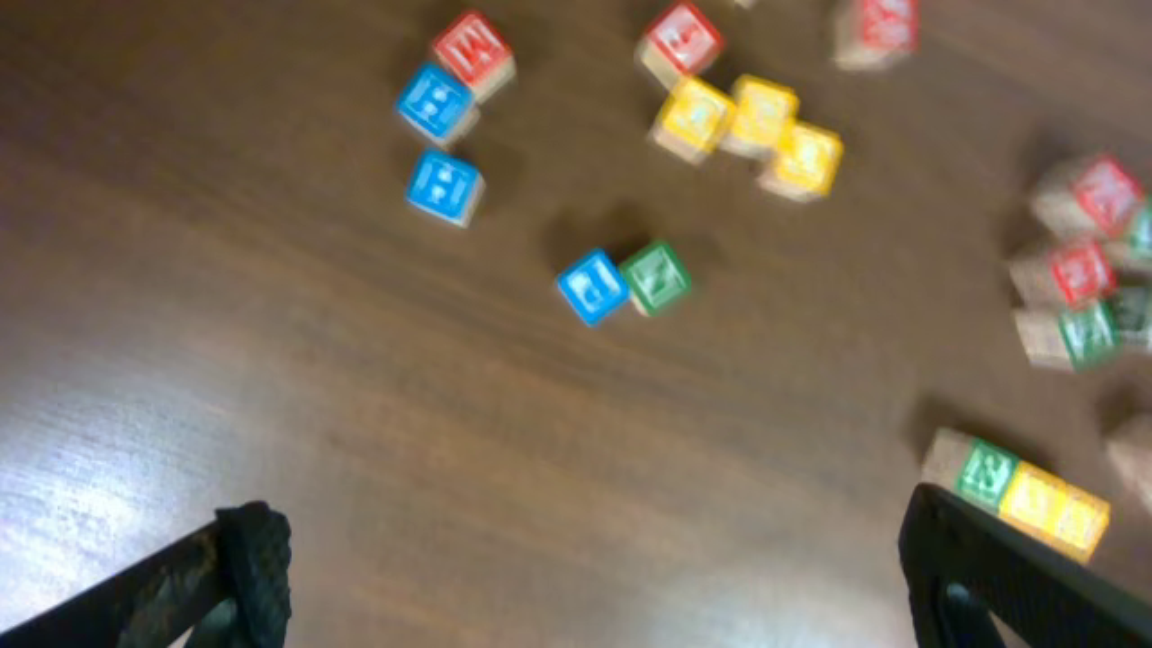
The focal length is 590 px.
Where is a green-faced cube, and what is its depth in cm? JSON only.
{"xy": [654, 270], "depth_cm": 31.8}
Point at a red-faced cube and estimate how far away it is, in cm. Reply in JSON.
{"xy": [470, 47], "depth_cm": 30.9}
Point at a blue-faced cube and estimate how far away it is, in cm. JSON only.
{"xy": [594, 287], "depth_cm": 31.8}
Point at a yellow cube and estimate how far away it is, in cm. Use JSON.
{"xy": [697, 110], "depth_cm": 31.5}
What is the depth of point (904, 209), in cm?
35.3
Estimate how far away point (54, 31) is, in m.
0.330
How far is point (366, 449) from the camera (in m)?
0.348
